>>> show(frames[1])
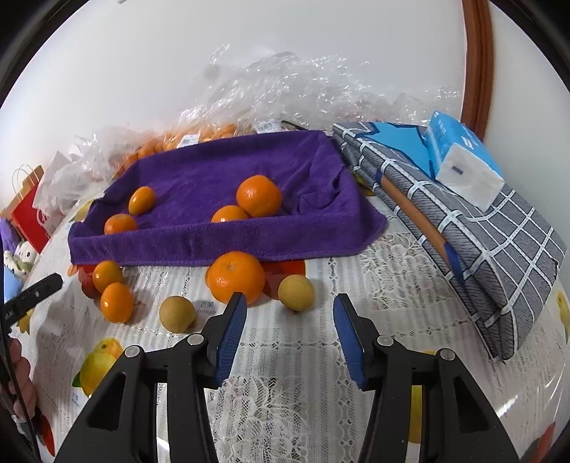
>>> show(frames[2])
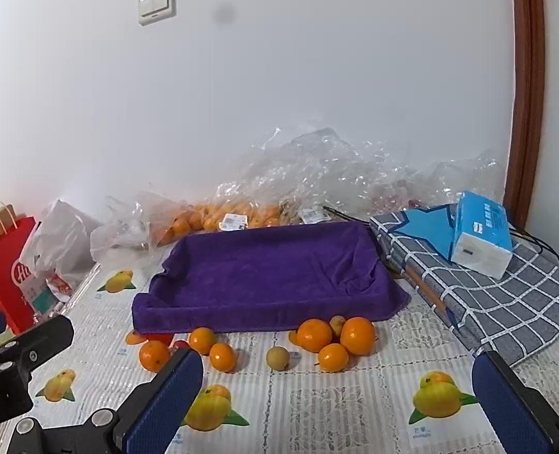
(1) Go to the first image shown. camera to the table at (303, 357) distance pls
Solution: 12.6 cm from the camera.
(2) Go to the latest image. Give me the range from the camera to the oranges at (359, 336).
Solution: I'd estimate 32.6 cm.
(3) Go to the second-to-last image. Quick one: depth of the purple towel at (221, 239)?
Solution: That's 16.5 cm.
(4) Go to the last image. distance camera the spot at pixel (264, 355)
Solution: Depth: 36.1 cm.
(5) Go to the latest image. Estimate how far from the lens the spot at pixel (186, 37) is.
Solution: About 58.0 cm from the camera.
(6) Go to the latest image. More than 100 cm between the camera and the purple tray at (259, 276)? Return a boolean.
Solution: False
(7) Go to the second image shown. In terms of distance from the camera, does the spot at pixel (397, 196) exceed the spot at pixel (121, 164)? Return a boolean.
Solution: False
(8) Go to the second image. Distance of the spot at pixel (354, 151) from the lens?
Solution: 63.9 cm, roughly.
